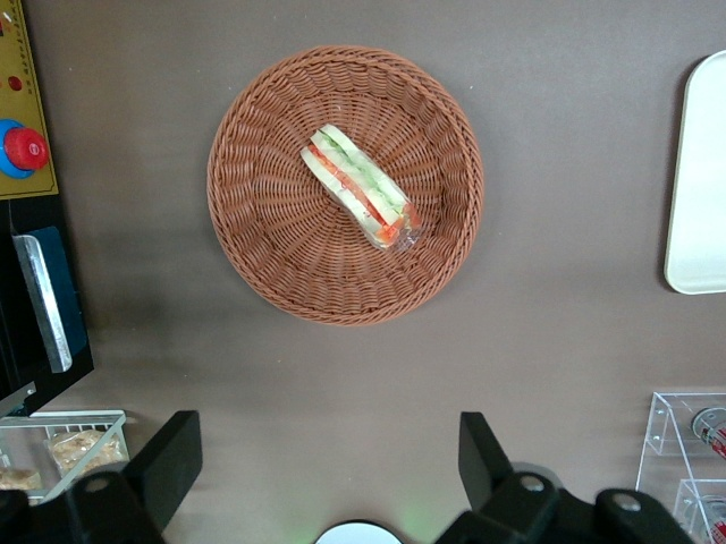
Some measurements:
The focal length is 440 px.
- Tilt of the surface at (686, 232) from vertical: 88 deg
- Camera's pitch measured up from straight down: 17 deg
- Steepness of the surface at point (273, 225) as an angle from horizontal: 4 deg
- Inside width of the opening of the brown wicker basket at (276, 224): 27.5 centimeters
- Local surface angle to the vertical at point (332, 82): 30 deg
